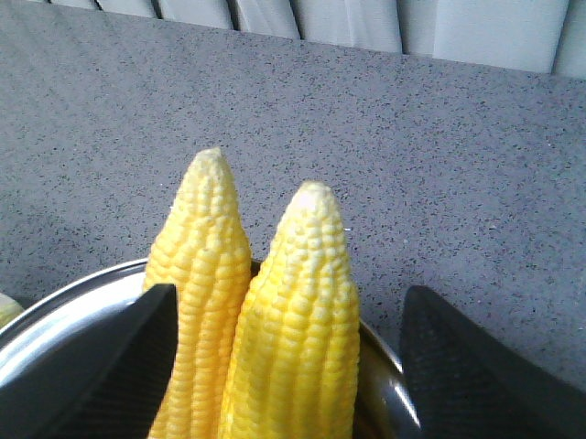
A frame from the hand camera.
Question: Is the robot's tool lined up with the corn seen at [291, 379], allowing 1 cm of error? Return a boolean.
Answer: False

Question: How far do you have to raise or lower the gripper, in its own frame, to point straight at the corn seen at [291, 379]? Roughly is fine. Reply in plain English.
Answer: It's 3 cm down in the gripper's frame.

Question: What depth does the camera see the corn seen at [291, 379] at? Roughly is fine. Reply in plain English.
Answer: It's about 14 cm away.

